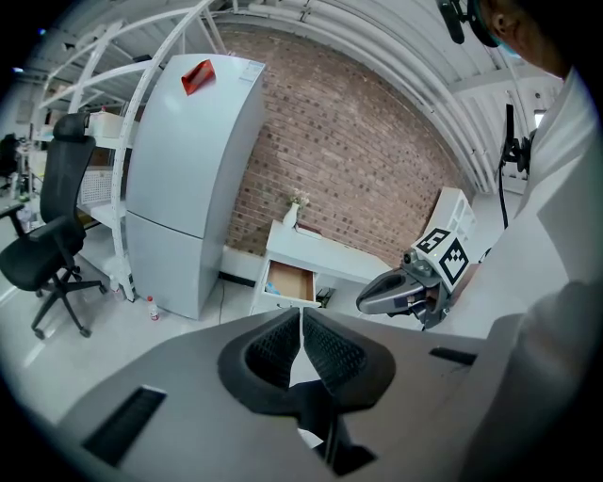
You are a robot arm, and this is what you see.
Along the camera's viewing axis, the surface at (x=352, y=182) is 54 inches out.
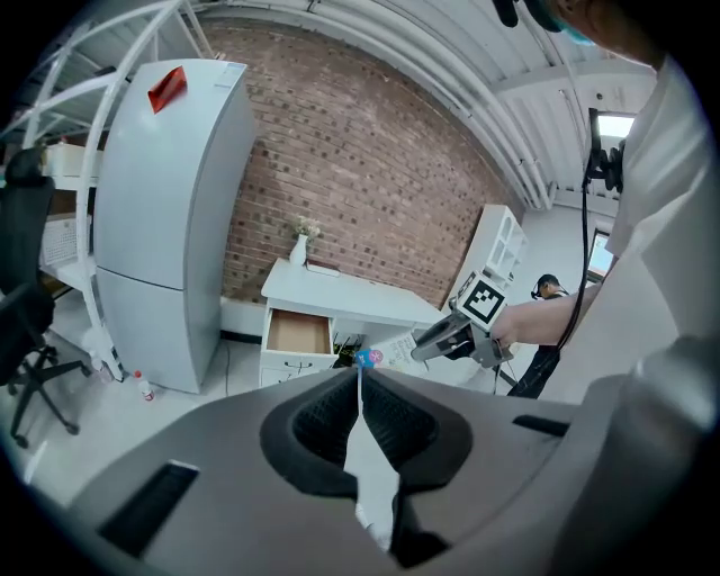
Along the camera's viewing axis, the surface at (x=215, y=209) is 25 inches out.
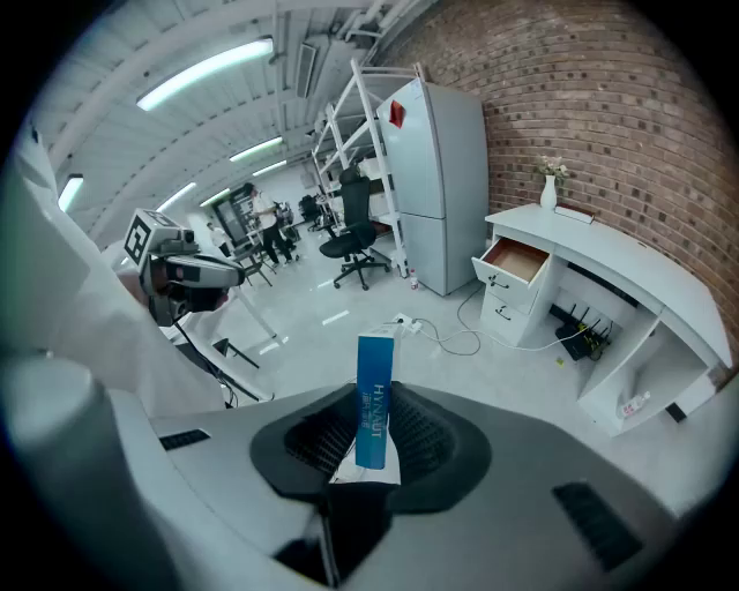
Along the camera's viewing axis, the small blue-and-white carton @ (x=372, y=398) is 4 inches out.
